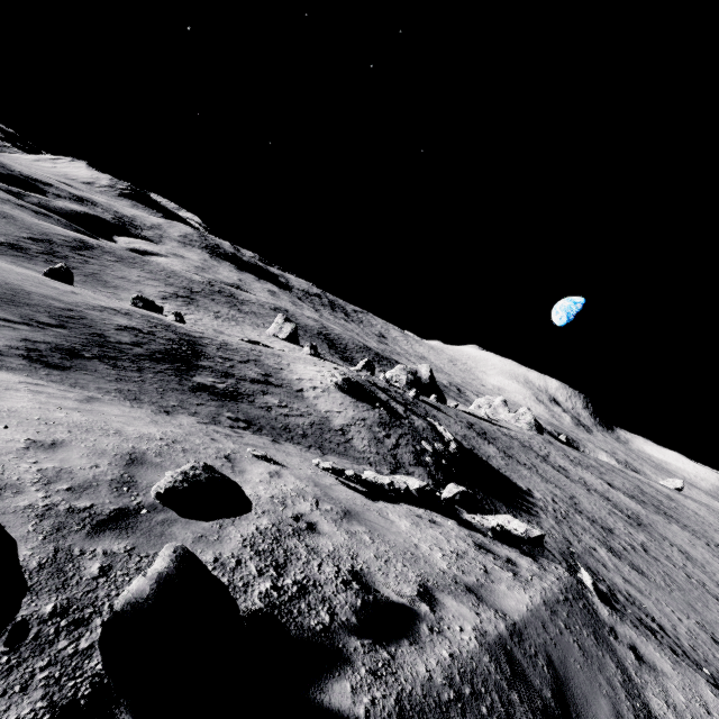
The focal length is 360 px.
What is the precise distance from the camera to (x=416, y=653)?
3834 millimetres

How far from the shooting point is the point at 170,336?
21359mm

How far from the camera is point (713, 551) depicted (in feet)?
168

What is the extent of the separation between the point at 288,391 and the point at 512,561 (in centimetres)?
1801

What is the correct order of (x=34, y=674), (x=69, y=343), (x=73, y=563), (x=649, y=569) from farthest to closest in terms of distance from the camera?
1. (x=649, y=569)
2. (x=69, y=343)
3. (x=73, y=563)
4. (x=34, y=674)

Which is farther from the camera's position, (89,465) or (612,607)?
(612,607)

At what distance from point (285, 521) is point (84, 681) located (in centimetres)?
355

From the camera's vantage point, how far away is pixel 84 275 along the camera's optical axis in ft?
167

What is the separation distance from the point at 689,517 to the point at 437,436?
7866 centimetres

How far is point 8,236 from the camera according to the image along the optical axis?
4972 centimetres

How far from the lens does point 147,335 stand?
19031mm

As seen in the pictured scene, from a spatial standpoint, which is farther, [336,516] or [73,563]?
[336,516]

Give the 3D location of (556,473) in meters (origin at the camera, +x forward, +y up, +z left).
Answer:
(52.88, -16.77, -29.00)

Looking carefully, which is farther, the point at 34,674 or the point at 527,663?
the point at 527,663

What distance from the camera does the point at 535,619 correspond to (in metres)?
5.49

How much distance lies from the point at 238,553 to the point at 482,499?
24396 millimetres

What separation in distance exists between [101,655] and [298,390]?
905 inches

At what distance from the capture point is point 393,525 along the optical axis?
812 centimetres

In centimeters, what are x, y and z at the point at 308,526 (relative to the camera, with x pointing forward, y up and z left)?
(600, -278, 85)

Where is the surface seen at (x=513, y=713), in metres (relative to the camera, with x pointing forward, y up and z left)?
(3.82, -3.76, -1.64)

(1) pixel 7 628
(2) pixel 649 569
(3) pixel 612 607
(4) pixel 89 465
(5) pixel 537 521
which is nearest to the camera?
(1) pixel 7 628

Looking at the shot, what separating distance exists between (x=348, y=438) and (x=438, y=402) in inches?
1960

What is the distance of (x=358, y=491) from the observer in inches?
403
